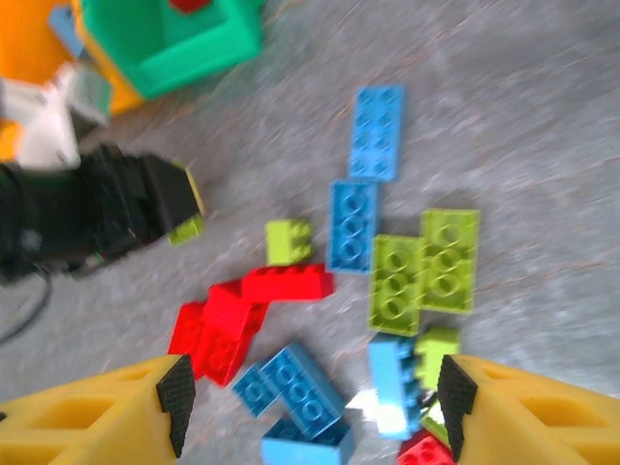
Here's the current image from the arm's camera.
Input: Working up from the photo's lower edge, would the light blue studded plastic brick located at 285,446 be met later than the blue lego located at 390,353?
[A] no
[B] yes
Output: A
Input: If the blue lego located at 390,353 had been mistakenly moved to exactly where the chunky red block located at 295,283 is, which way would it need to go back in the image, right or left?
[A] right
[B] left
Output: A
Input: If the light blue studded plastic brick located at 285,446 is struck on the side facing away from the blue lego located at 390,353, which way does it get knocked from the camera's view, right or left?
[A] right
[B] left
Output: A
